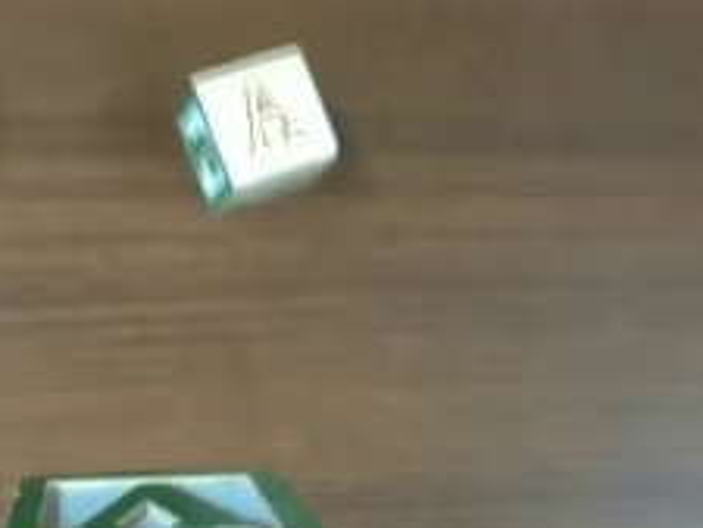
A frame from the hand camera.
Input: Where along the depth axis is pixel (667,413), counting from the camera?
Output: I'd say 12.1 in.
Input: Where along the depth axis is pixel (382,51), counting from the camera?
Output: I'd say 12.0 in.
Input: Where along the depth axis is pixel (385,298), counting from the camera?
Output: I'd say 11.3 in.
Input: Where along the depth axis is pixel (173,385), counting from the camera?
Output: I'd say 10.4 in.
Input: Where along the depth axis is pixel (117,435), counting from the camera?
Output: I'd say 10.1 in.
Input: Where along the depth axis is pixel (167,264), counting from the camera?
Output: I'd say 10.7 in.
